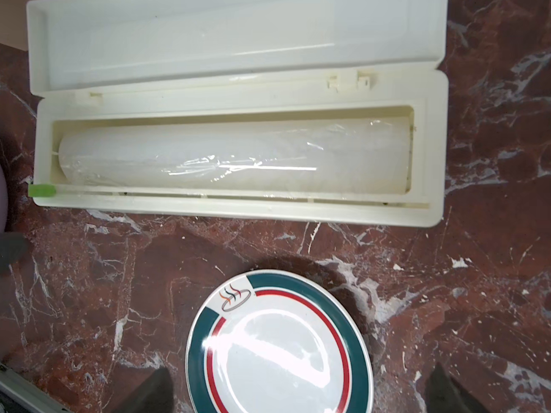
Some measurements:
side-to-side offset of the plastic wrap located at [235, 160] from fingertips
Round it. Say it as you would aloud.
=> Left five centimetres
Vertical offset of the plastic wrap w.r.t. gripper axis, end-effector frame. Round it. Say it as you would aloud.
=> Up three centimetres
Say whether the arm needs to shift left or right to align with the plate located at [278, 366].
=> Left
Distance from the jaw tips to the plastic wrap along the approach axis? Round it. Say it as you would aloud.
=> Fifteen centimetres
